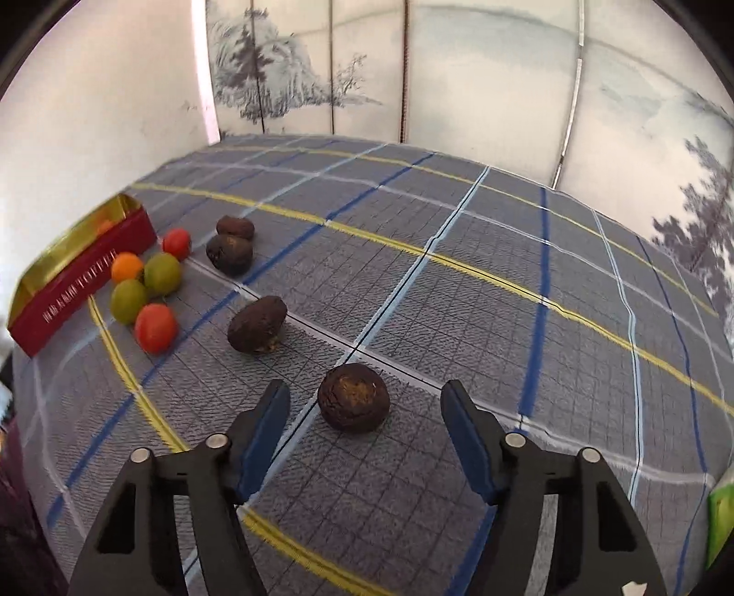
the brown fruit at x=353, y=396 depth from viewpoint: 12.3 cm
greater camera distance (the spot at x=473, y=269, the spot at x=481, y=542): The spot at x=473, y=269
the spot at x=144, y=276 depth estimate: 17.7 cm
closer: the spot at x=213, y=185 or the spot at x=174, y=419: The spot at x=174, y=419
